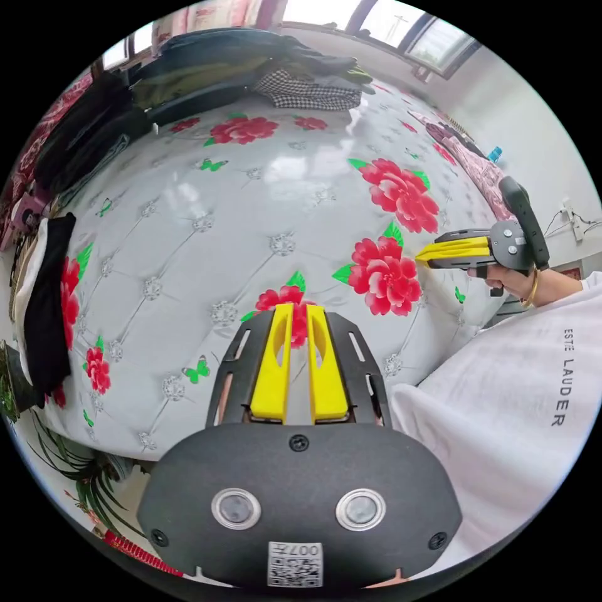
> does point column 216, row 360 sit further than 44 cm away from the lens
no
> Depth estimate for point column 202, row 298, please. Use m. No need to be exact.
0.19 m
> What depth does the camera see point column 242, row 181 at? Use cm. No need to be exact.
22 cm
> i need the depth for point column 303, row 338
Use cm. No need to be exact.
20 cm
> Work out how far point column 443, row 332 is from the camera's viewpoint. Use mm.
233 mm
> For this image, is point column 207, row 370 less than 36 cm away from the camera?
yes
